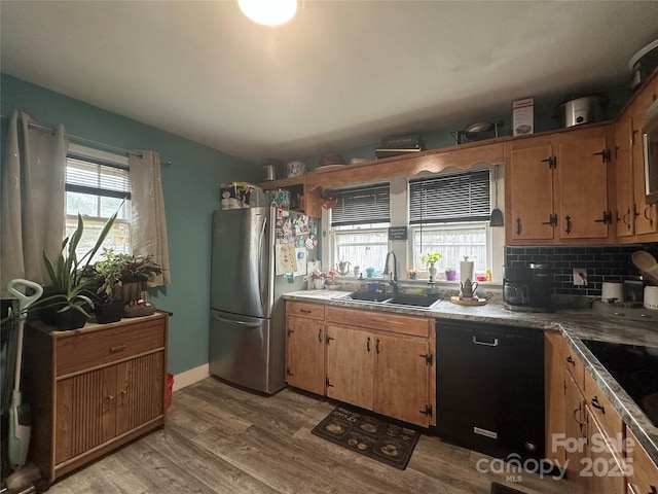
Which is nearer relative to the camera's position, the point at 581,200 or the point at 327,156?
the point at 581,200

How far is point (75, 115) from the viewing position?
6.64 feet

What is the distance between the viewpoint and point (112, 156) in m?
2.21

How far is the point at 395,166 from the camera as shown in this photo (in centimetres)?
242

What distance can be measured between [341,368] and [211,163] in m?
2.52

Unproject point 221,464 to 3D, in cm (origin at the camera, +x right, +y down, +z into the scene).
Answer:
(-67, 137, 168)

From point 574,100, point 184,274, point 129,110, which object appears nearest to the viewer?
point 574,100

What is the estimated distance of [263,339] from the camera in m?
2.51

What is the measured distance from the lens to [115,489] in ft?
4.93

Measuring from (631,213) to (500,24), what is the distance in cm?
126

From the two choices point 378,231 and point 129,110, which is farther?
point 378,231

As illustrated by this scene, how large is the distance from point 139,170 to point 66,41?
98 cm

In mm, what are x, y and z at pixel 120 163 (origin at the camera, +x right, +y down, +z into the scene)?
(-1754, -706, 2258)

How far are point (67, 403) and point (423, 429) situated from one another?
2.32 meters

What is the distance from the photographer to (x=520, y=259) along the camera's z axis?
2197 mm

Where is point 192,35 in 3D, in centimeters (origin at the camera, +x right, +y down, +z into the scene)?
(-72, -112, 142)

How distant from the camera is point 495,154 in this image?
2.03m

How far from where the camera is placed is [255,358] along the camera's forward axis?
2541 mm

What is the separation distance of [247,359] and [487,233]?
2526 mm

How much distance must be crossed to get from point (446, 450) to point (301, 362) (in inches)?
51.3

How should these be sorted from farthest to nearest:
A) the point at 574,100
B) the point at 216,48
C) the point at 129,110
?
the point at 129,110 → the point at 574,100 → the point at 216,48

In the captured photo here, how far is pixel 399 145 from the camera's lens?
7.93 feet
